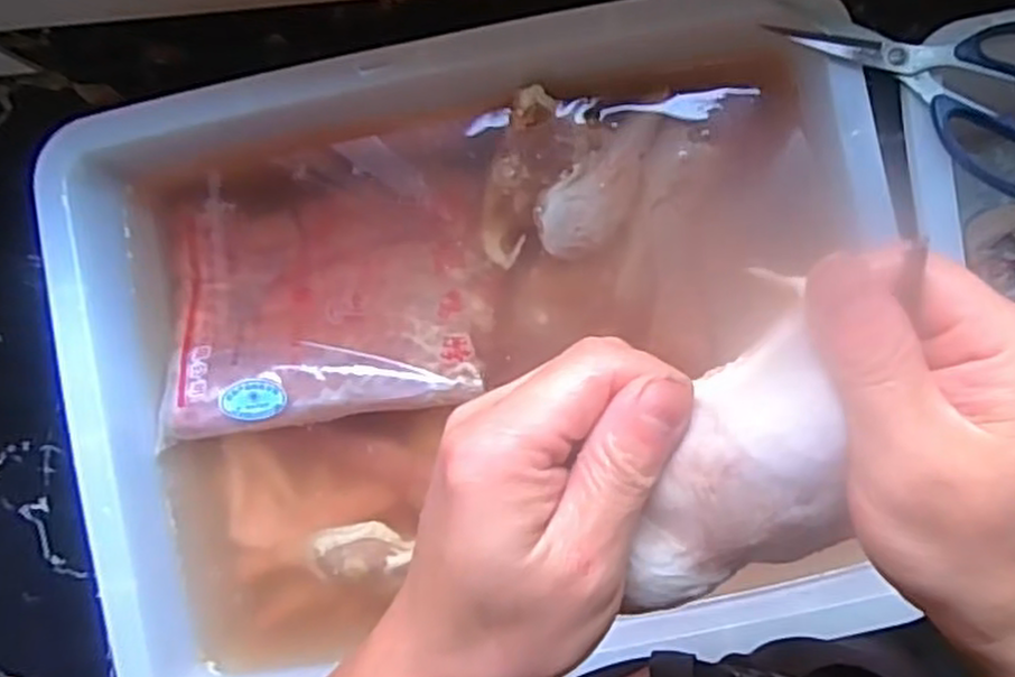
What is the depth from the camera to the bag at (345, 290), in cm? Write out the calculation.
Edges: (177, 305), (490, 305)
Physical span parallel to the image plane: about 20.9 cm
Apparent span = 490 - 177 = 313 px
Focal length: about 810 px
Depth = focal length * physical span / apparent span = 810 * 20.9 / 313 = 54.1 cm
